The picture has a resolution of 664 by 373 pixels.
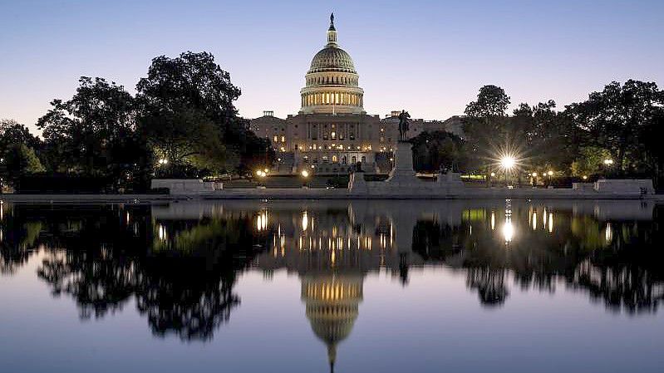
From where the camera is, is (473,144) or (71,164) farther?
(473,144)

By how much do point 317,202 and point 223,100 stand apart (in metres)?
27.3

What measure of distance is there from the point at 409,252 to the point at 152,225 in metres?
12.3

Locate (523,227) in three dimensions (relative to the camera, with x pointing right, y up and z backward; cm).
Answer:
(704, -149, -2644)

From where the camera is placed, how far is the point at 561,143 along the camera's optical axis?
7094cm

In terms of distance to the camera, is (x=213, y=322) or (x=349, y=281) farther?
(x=349, y=281)

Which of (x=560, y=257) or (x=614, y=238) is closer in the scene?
(x=560, y=257)

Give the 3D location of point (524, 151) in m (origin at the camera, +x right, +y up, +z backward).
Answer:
(19.83, 3.59, -74.12)

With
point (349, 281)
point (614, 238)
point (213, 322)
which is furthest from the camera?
point (614, 238)

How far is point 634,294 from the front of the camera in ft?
41.7

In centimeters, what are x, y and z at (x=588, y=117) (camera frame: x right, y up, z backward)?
(2481, 666, -6962)

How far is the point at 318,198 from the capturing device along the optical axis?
5284 cm

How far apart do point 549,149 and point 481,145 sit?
28.3 feet

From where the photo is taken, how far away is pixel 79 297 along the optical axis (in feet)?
41.0

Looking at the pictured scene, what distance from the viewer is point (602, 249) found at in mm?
19031

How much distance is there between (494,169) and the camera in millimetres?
76750

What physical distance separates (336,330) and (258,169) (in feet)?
228

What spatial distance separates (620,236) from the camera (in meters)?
22.8

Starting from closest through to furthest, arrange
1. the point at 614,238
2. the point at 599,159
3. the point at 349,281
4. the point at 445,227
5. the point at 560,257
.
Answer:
the point at 349,281, the point at 560,257, the point at 614,238, the point at 445,227, the point at 599,159

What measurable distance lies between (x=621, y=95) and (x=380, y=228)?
162ft

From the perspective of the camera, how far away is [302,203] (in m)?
45.8

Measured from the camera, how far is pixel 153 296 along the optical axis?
1250 cm

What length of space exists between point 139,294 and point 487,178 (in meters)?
63.8
